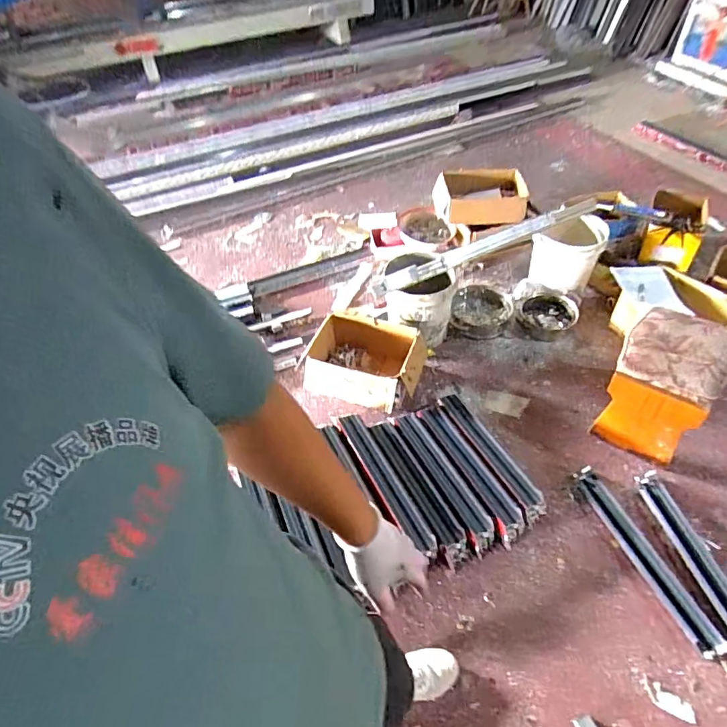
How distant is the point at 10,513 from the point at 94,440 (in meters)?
0.031

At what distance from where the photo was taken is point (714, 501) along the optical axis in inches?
59.22

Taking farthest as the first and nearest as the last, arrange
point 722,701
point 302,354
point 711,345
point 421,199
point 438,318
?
point 421,199, point 302,354, point 438,318, point 711,345, point 722,701

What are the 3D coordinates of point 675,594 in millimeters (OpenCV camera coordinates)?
(867, 642, 1334)

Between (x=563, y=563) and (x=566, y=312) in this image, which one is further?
(x=566, y=312)

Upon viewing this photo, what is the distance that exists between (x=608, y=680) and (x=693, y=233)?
180.7cm

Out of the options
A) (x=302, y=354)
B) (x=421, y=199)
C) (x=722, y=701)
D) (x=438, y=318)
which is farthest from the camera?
(x=421, y=199)

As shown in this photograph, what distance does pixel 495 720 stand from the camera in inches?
46.14

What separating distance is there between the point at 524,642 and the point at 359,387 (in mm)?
918

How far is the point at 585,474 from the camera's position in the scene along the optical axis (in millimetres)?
1579

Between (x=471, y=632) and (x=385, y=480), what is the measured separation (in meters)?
0.484

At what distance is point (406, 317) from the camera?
6.282ft

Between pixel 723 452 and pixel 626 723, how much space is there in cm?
91.5

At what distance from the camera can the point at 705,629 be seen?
4.156 feet

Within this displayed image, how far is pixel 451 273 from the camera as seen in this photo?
6.091ft

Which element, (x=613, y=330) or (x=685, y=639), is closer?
(x=685, y=639)

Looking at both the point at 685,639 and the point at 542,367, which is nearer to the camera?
the point at 685,639

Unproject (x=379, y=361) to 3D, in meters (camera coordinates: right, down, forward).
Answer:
(0.067, -0.010, 1.946)

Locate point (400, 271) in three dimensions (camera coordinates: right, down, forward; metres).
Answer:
(0.144, -0.360, 1.888)

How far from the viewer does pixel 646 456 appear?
1596mm

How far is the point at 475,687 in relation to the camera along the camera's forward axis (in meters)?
1.220

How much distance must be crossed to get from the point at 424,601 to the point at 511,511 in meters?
0.364

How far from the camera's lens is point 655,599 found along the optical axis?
4.372 feet
